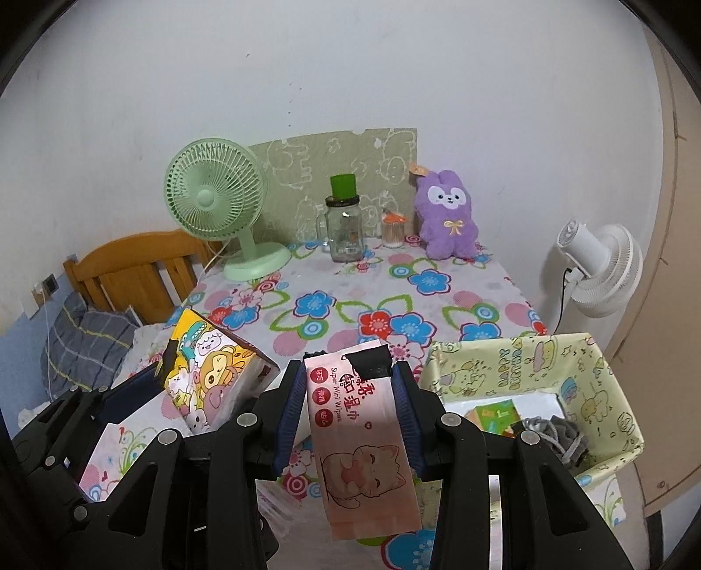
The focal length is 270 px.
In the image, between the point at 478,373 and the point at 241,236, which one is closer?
the point at 478,373

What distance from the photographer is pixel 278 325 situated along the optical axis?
0.435m

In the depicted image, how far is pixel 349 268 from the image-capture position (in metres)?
0.571

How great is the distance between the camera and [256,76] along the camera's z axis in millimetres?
460

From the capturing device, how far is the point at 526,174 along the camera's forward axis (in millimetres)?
559

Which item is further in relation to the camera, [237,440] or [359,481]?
[359,481]

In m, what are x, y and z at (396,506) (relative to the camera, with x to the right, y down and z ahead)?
(0.020, 0.083, 0.085)

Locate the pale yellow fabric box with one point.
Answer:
(583, 377)

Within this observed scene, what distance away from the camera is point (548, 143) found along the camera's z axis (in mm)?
492

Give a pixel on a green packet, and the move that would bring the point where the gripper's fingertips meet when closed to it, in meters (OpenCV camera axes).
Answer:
(495,412), offset (0.146, 0.076, 0.096)

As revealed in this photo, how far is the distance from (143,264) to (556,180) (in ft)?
4.395

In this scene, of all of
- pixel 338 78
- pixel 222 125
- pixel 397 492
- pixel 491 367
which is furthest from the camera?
pixel 222 125

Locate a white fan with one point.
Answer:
(600, 272)

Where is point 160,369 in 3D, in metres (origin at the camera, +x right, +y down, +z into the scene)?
(-0.111, 0.041, 0.128)

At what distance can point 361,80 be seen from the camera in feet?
1.546

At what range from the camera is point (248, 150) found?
40.7 cm

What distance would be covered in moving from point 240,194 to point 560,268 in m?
0.961

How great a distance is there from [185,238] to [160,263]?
0.197 meters

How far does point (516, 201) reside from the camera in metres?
0.608

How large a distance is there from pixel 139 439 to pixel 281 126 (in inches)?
27.18
